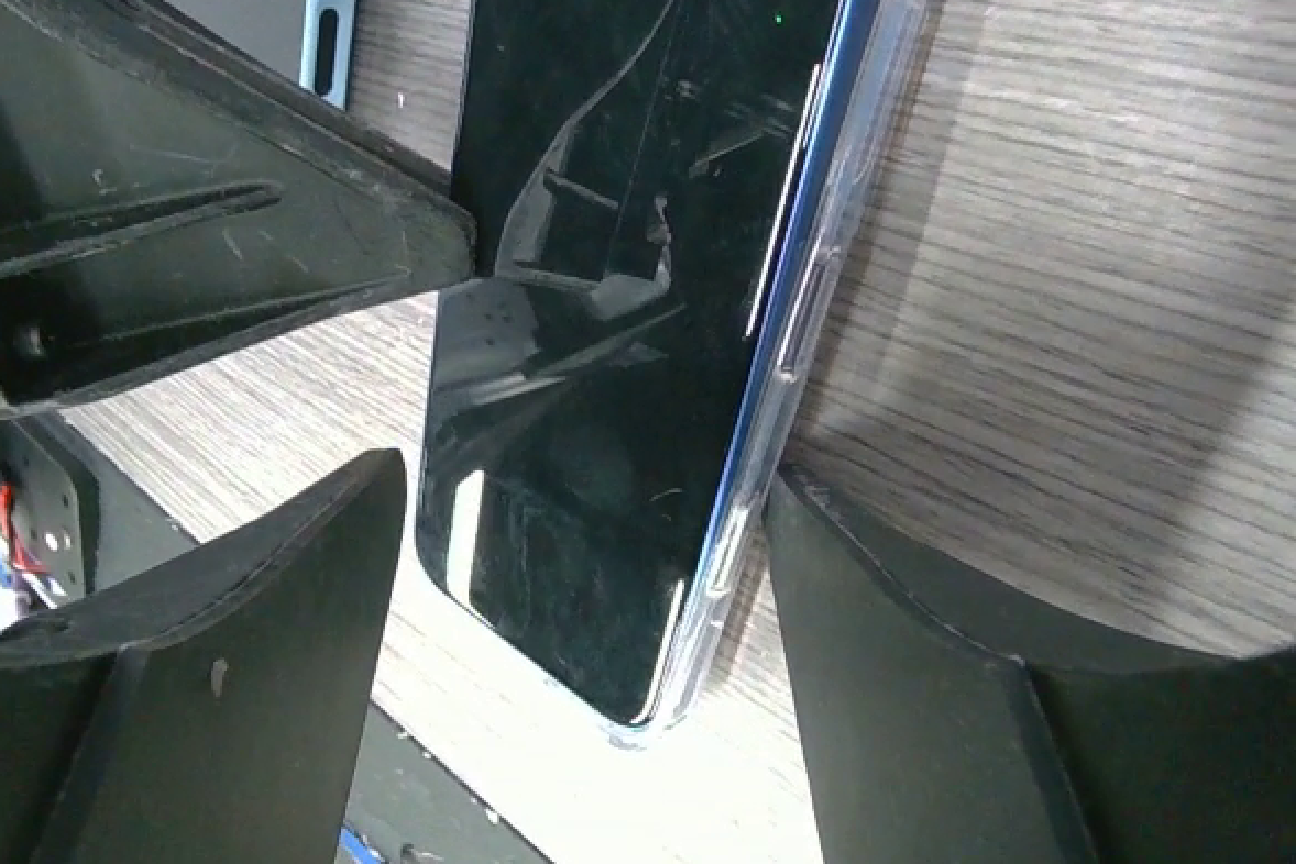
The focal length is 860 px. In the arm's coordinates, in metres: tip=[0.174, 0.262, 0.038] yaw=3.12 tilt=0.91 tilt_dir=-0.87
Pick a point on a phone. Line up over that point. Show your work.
Phone: at (696, 27)
Where the gripper would land: (598, 475)
Offset right in the picture ≈ 0.018 m
Offset up in the picture ≈ 0.073 m
Picture right, in the arm's axes = (cos(yaw), sin(yaw)) = (cos(3.12), sin(3.12)) = (-1.000, 0.022)
Picture up, in the arm's axes = (-sin(yaw), cos(yaw)) = (-0.022, -1.000)
Move = offset right × picture right + offset up × picture up = 0.018 × (-1.000, 0.022) + 0.073 × (-0.022, -1.000) = (-0.020, -0.073) m
Goal = tip + move = (0.174, 0.262) + (-0.020, -0.073) = (0.154, 0.189) m
Length of the move = √((-0.020)² + (-0.073)²) = 0.076 m
Lined up already (within 0.02 m)? 0.076 ≥ 0.02, so no
